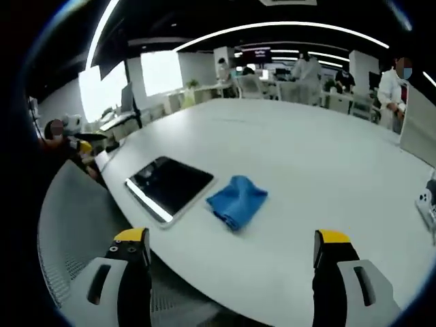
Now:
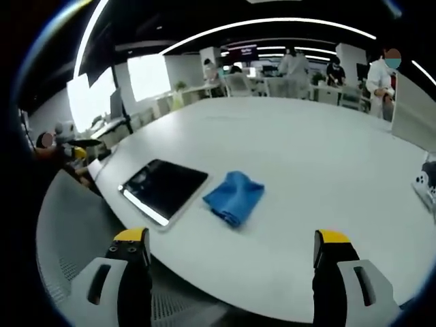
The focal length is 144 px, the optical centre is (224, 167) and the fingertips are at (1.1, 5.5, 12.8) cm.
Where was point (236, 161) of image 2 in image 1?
[241, 165]
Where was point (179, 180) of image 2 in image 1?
[185, 178]
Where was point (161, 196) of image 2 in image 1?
[166, 193]
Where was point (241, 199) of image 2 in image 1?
[243, 203]
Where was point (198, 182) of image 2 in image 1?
[203, 183]
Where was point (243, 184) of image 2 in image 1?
[247, 189]
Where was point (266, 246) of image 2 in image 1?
[264, 252]
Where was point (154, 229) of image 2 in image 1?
[156, 225]
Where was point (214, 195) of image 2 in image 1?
[217, 198]
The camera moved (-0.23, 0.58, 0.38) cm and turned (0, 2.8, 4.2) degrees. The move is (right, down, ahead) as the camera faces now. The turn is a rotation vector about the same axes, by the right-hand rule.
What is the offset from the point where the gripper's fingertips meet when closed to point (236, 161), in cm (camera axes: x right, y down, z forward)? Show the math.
Same point in image 1: (241, 165)
Lens distortion: small
Corrected for the turn = (241, 165) rotated by (0, -2.8, -4.2) degrees = (234, 164)
Parallax in y = 164 - 161 = 3 px, too small to triangulate
Depth: about 35.1 cm
Right of the camera: about 2.8 cm
Down from the camera: about -1.3 cm
Offset = (right, down, depth) - fingertips = (2.8, -1.3, 35.1) - (1.1, 5.5, 12.8) = (1.7, -6.8, 22.3) cm
Between the fingers? no
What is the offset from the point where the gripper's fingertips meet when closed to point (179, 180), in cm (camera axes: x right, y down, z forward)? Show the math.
Same point in image 1: (185, 178)
Lens distortion: small
Corrected for the turn = (185, 178) rotated by (0, -2.8, -4.2) degrees = (178, 181)
Parallax in x = 178 - 179 = -1 px, too small to triangulate
Depth: about 31.1 cm
Right of the camera: about -10.1 cm
Down from the camera: about 3.1 cm
Offset = (right, down, depth) - fingertips = (-10.1, 3.1, 31.1) - (1.1, 5.5, 12.8) = (-11.2, -2.4, 18.3) cm
Between the fingers? no
